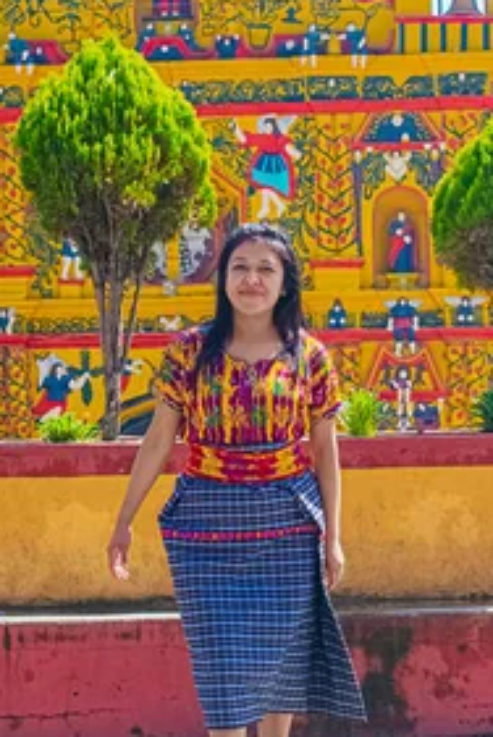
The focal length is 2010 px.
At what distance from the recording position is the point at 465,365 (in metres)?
23.8

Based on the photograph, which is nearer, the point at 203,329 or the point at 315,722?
the point at 203,329

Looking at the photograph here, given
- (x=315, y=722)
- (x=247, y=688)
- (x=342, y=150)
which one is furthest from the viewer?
(x=342, y=150)

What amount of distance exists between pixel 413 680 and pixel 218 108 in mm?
17261

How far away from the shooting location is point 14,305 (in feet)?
79.3

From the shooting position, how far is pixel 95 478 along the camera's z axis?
26.5 feet

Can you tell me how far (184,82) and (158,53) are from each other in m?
0.52

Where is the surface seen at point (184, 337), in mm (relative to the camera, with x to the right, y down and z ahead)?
(-172, -88, 5635)

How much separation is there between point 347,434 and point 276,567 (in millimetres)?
3254

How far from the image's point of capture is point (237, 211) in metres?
24.2

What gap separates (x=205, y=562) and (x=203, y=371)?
526 millimetres

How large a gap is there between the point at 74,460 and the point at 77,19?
17205 mm

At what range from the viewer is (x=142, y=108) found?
16.1m

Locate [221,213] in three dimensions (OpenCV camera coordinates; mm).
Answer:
(-300, -1864, 24290)

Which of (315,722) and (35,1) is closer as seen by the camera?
(315,722)

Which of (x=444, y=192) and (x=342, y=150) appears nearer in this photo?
(x=444, y=192)

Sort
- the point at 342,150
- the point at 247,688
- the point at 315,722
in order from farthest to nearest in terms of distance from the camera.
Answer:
the point at 342,150, the point at 315,722, the point at 247,688

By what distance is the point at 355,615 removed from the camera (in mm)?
7628

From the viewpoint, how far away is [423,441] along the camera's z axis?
26.6 feet

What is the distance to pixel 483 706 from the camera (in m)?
7.59

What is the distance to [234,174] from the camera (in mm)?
24126

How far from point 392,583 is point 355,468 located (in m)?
0.49

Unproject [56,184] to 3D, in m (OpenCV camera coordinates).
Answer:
(-1.47, -1.42, 15.55)
